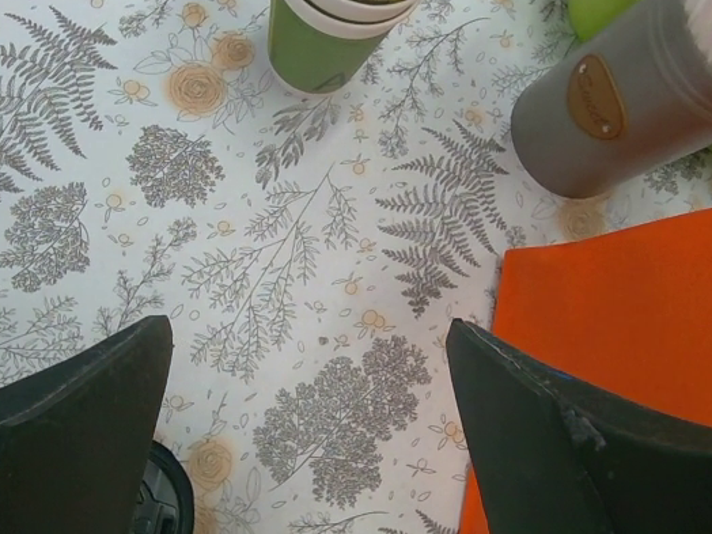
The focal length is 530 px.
Would you say the spot at (x=122, y=196) lies more than 60 centimeters from where the camera is? (yes/no)
Answer:
No.
Compare the depth of the spot at (x=328, y=165) and the spot at (x=624, y=421). Which is farther?
Answer:
spot at (x=328, y=165)
please estimate depth for the spot at (x=281, y=417)
[centimeters] Number only.
Answer:
34.3
From the camera, how far is the spot at (x=219, y=135), in centimeters? Number only.
Answer:
36.4
How far into the scene is the spot at (x=252, y=118), counting from the camera, in centimeters? Number only.
Answer:
37.3
